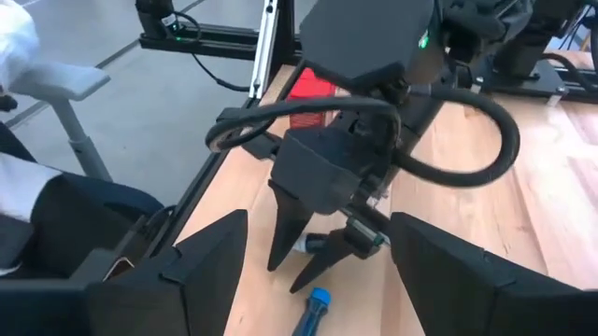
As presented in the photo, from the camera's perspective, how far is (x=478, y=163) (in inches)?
14.01

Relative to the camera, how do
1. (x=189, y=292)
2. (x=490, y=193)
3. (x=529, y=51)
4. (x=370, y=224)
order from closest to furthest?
(x=189, y=292) → (x=370, y=224) → (x=490, y=193) → (x=529, y=51)

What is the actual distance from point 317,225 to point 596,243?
0.861 ft

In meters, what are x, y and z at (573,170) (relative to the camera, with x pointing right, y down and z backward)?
(0.320, 0.001, -0.347)

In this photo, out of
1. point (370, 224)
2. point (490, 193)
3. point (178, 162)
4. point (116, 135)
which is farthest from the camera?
point (116, 135)

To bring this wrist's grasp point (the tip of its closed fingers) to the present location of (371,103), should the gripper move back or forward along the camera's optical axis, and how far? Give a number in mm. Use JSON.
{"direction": "forward", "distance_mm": 46}

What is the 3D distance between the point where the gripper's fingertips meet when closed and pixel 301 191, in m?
0.070

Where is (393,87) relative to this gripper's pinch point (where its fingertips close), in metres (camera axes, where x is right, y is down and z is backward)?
(0.040, -0.061, -0.047)

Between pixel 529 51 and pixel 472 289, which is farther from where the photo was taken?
pixel 529 51

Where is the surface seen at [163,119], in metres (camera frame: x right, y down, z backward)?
(-0.759, -0.284, -1.727)

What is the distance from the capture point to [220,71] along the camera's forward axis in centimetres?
188.3

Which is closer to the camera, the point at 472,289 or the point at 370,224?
the point at 472,289

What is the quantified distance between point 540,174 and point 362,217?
26.3 centimetres

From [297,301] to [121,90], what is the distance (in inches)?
84.42

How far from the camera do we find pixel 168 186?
4.524 ft

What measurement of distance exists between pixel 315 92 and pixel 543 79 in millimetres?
364

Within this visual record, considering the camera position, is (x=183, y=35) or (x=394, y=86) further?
(x=183, y=35)

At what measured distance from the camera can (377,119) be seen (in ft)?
0.651

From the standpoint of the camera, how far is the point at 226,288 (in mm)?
84

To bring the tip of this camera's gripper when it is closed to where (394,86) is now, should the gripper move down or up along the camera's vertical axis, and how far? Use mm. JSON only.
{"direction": "up", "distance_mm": 62}

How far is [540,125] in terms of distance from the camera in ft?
1.327

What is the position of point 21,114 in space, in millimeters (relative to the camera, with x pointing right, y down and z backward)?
(-1619, -326, -1771)

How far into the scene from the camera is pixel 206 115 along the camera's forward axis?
5.753 ft

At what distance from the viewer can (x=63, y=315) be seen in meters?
0.035

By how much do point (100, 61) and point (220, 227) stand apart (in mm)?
2627

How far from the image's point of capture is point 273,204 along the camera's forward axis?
318 mm
